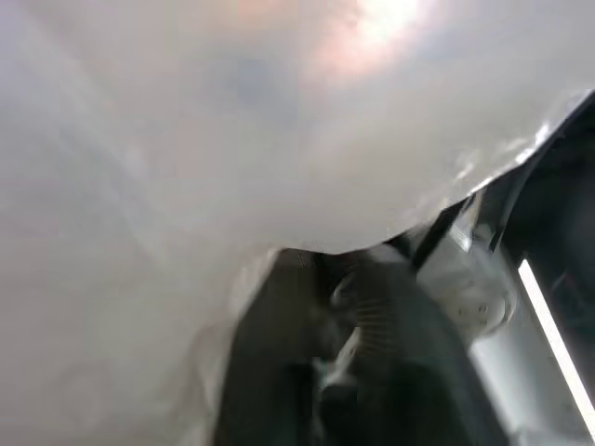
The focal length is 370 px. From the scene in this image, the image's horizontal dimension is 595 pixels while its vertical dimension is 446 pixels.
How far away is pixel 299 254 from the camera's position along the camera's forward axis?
0.241 feet

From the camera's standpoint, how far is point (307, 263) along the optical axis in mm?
73

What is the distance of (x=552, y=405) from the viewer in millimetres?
199

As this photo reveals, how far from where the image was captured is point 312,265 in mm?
73
